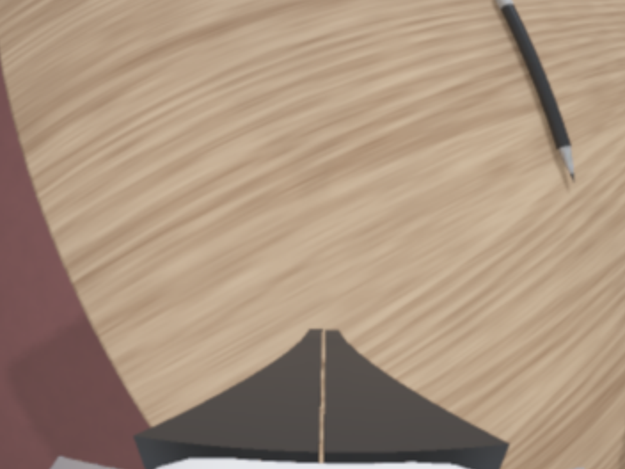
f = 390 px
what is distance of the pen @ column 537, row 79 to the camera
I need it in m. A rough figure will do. 0.20 metres
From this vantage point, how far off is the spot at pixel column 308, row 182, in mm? 176 millimetres
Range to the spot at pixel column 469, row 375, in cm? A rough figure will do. 18 centimetres
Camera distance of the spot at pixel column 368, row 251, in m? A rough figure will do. 0.18 metres
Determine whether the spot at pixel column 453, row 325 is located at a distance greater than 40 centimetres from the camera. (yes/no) no
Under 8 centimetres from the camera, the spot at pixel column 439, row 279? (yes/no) no
